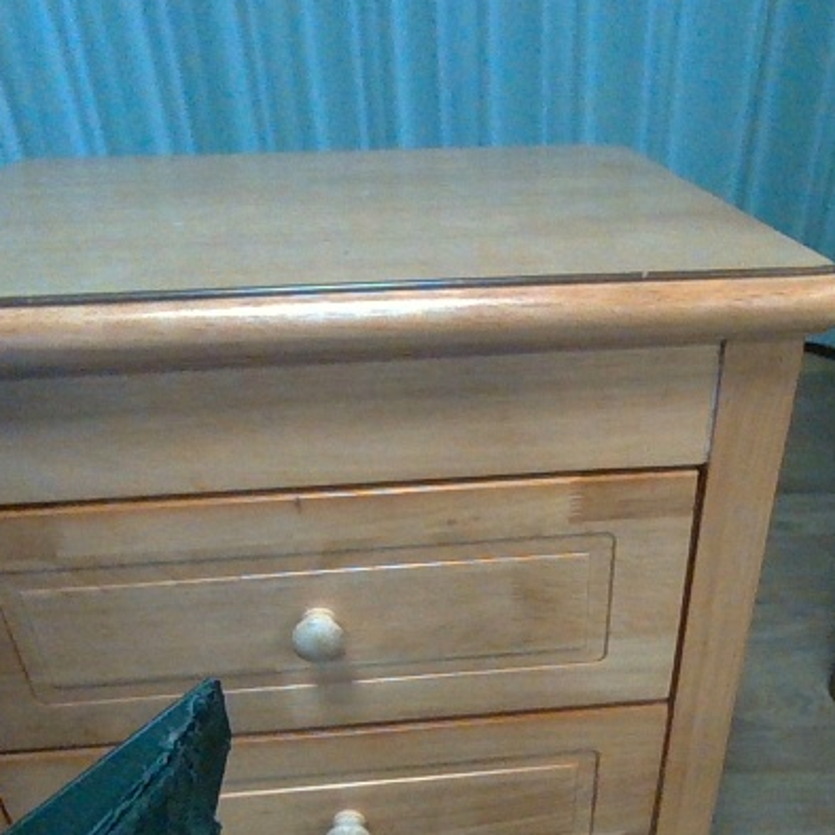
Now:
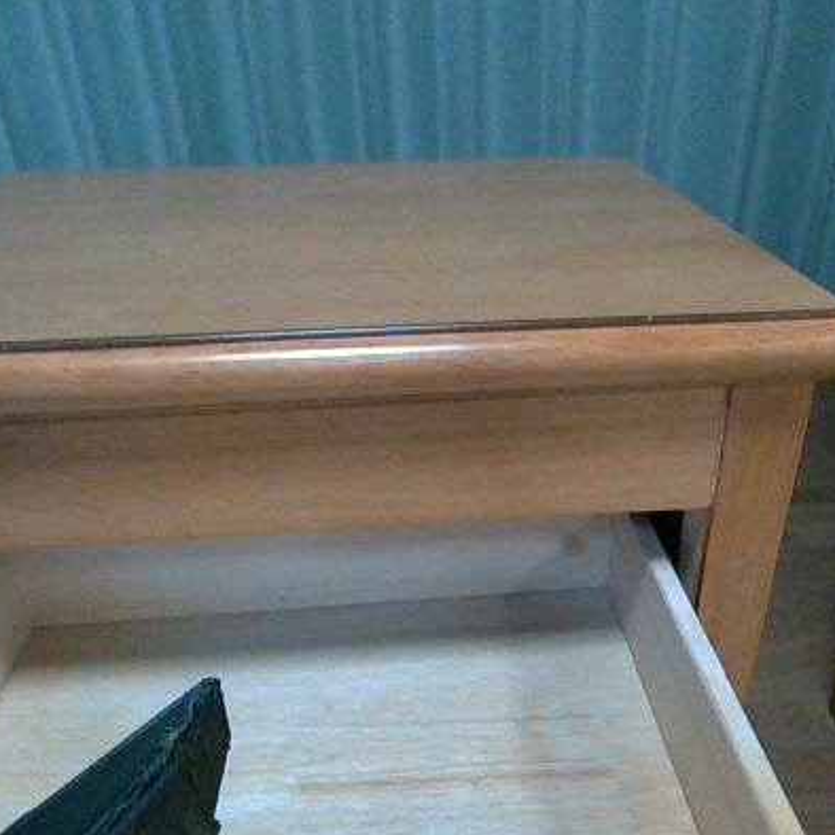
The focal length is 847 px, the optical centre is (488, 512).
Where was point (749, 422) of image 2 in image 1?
[741, 379]
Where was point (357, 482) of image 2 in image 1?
[364, 435]
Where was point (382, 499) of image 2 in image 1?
[388, 453]
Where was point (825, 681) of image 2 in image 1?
[823, 662]
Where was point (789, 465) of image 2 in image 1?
[781, 421]
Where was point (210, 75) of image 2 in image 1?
[216, 70]
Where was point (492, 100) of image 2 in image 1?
[494, 95]
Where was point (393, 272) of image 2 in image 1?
[398, 239]
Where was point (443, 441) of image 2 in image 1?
[448, 396]
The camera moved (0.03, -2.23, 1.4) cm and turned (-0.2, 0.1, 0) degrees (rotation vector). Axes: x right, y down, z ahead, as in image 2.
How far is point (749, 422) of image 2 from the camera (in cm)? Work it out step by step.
In image 1: (741, 379)
Lens distortion: small
With the camera's turn undone = (741, 379) rotated by (0.2, -0.1, 0) degrees = (740, 376)
Disparity in y = 376 - 422 = -46 px
Pixels from centre = 376 - 512 = -136 px
Depth = (focal length * move down - pixels from centre * move ahead) / disparity = (847 * (-2.23) - (-136) * 1.4) / (-46) = (-1888.81 - (-190.4)) / (-46) = -1698.41 / (-46) = 36.9 cm
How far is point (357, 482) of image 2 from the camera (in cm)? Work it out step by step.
In image 1: (364, 435)
Lens distortion: small
With the camera's turn undone = (364, 435) rotated by (0.2, -0.1, 0) degrees = (362, 432)
Disparity in y = 432 - 482 = -50 px
Pixels from centre = 432 - 512 = -80 px
Depth = (focal length * move down - pixels from centre * move ahead) / disparity = (847 * (-2.23) - (-80) * 1.4) / (-50) = (-1888.81 - (-112)) / (-50) = -1776.81 / (-50) = 35.5 cm
